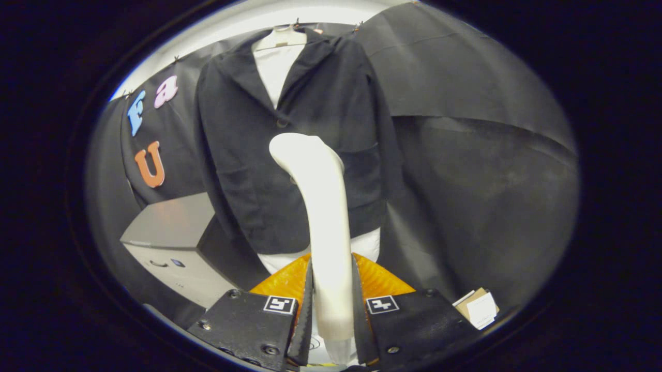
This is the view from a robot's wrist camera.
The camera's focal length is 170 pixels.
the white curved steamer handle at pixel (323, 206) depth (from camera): 12.2cm
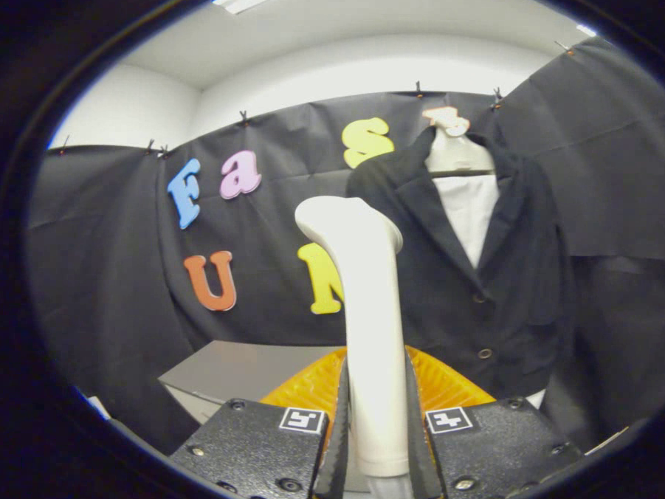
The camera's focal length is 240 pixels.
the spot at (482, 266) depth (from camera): 31.6cm
